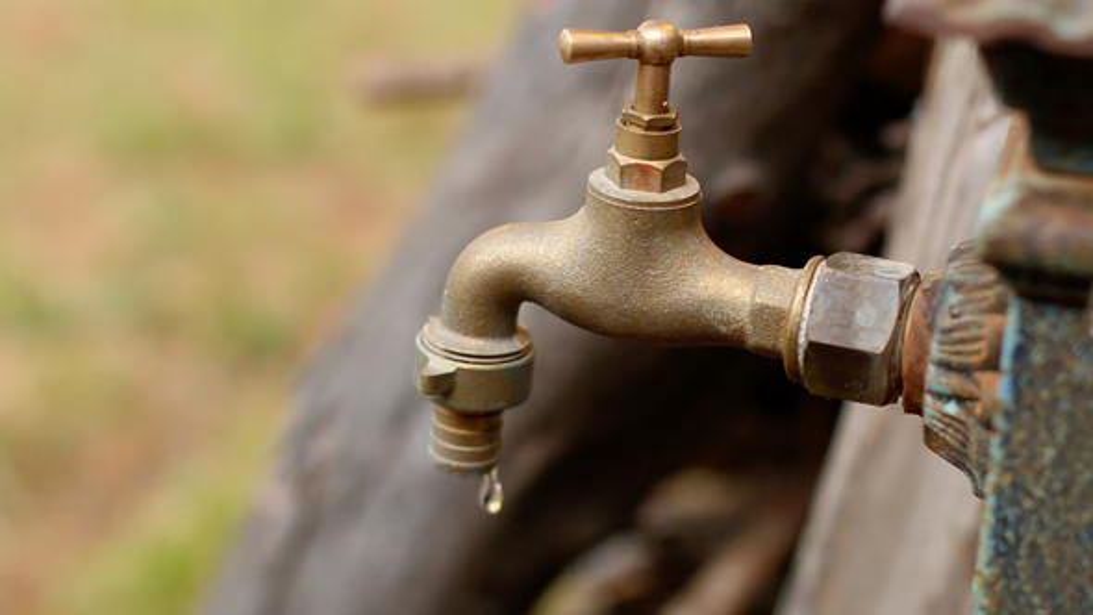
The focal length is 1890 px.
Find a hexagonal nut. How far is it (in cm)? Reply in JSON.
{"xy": [856, 328], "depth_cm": 46.3}
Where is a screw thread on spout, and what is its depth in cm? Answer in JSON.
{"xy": [465, 441], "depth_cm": 54.4}
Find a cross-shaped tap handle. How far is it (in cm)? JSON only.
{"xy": [654, 52], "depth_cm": 47.4}
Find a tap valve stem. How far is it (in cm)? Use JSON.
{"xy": [651, 95], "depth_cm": 48.3}
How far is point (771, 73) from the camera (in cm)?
72.8
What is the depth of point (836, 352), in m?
0.47
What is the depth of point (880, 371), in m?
0.46
